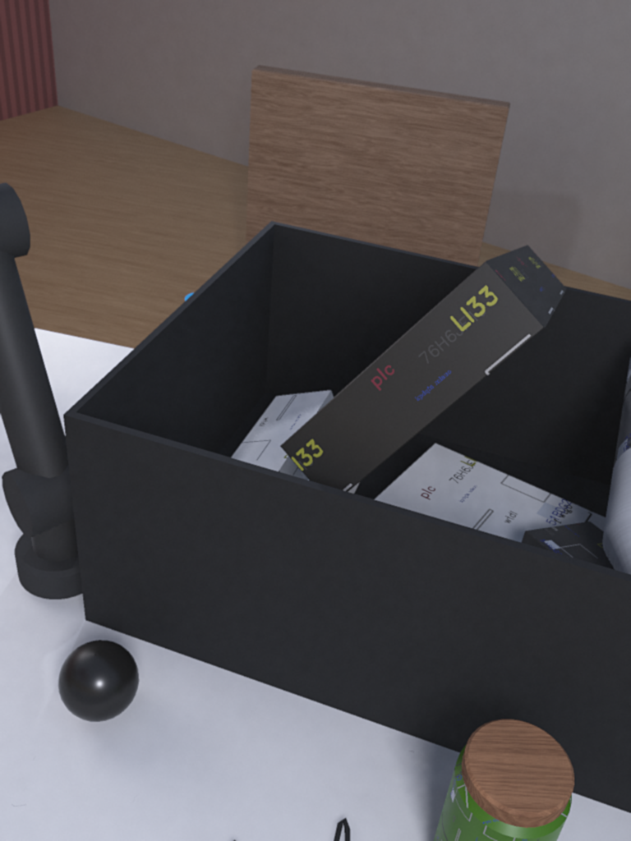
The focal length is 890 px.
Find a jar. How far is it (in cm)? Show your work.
Position in the image: (508, 786)
Opposite edges: (451, 779), (573, 779)
Size in the image = 573 - 451 = 122 px
Real size ≈ 7.4 cm
Distance = focal length * real size / size in the image = 890 * 7.4 / 122 = 54.0 cm
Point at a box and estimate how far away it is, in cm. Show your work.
Position in the image: (427, 369)
Opposite edges: (398, 340), (453, 402)
Size in the image = sqrt((453 - 398)^2 + (402 - 340)^2) = 83 px
Real size ≈ 5.7 cm
Distance = focal length * real size / size in the image = 890 * 5.7 / 83 = 61.1 cm
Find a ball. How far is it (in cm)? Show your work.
Position in the image: (99, 681)
Opposite edges: (98, 640), (98, 721)
Size in the image = 721 - 640 = 81 px
Real size ≈ 5.9 cm
Distance = focal length * real size / size in the image = 890 * 5.9 / 81 = 64.8 cm
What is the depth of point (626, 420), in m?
0.765
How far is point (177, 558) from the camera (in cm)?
68.4
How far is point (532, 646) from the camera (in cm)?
60.6
